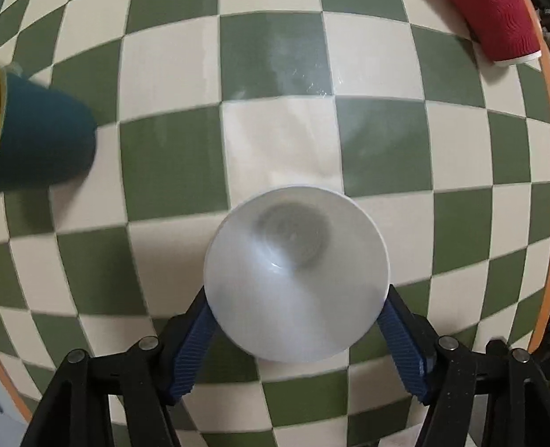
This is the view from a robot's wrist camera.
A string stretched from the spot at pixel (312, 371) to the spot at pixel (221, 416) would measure 100 mm.
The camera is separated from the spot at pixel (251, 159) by 170 mm.
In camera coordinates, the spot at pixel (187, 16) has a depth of 148 mm.
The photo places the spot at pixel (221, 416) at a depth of 205 mm.
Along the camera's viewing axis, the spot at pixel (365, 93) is 168 mm out.
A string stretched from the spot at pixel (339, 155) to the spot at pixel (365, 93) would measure 51 mm.
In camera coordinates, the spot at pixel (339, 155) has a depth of 174 mm.
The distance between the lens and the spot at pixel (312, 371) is 202 mm.
